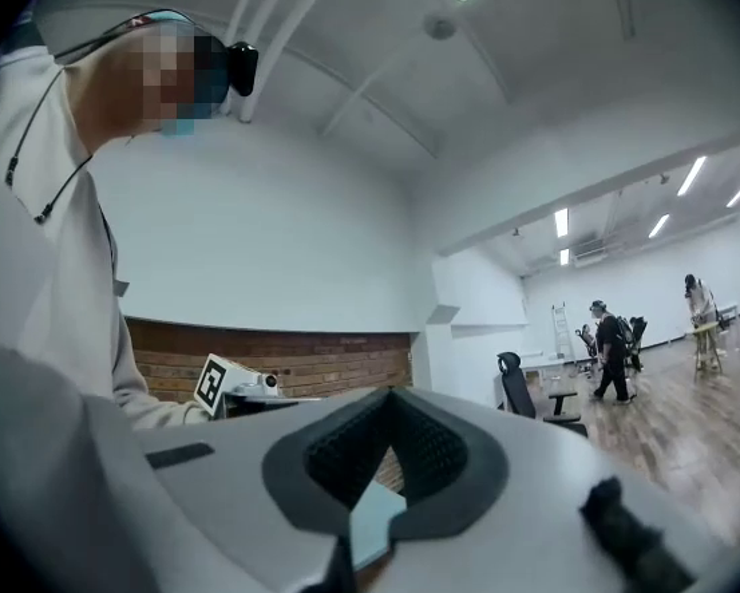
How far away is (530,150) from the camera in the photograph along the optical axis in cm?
115.0

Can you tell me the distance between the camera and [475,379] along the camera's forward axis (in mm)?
2596

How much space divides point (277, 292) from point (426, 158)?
2.091 meters

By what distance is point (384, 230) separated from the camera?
180.5 cm

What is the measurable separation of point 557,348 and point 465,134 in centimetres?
692.4

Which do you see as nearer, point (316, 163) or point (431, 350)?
point (316, 163)

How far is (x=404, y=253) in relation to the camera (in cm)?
191.1

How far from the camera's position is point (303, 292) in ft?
3.919

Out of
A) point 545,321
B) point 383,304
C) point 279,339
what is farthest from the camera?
point 545,321

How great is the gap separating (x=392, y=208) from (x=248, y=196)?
4.480 ft

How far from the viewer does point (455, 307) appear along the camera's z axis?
6.108ft

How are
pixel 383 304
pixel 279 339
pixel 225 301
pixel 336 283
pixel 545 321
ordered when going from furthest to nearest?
pixel 545 321 → pixel 383 304 → pixel 336 283 → pixel 279 339 → pixel 225 301

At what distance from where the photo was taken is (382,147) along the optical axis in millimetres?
1842

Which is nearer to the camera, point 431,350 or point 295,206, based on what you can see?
point 295,206

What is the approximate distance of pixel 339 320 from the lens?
51.34 inches

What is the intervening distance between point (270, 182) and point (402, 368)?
1.779m

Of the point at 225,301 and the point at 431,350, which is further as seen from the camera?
the point at 431,350

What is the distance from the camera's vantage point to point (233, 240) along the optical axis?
3.249 feet

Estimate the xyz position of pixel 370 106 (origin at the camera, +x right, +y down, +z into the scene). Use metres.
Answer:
(-0.038, -1.686, 1.390)

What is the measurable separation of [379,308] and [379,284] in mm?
198

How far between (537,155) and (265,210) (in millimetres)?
2093

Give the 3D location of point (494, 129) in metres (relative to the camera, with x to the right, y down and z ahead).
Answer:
(1.171, -1.622, 1.382)

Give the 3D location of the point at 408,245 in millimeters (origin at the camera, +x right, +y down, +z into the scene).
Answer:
(390, -517, 1986)
